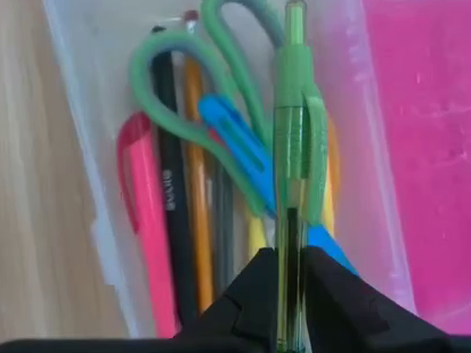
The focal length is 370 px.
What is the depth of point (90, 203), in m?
0.16
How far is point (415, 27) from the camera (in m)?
0.23
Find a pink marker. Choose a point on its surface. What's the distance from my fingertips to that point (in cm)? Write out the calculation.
Where the fingertips would meet: pixel (286, 263), depth ≈ 10.9 cm
Pink marker: pixel (146, 230), depth ≈ 15.6 cm
Ahead = object depth - fingertip depth = 15.6 - 10.9 = 4.7 cm
Right of the fingertips ≈ -5.4 cm
Down from the fingertips ≈ -0.6 cm
Total distance = √(ahead² + right² + down²) = √(4.7² + (-5.4)² + (-0.6)²) = 7.2 cm
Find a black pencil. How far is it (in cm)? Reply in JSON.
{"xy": [173, 173], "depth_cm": 16.1}
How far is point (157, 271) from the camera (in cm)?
15.8
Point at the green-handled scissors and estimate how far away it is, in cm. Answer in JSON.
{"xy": [184, 76], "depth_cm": 16.1}
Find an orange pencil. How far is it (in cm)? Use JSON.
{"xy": [197, 187], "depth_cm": 16.6}
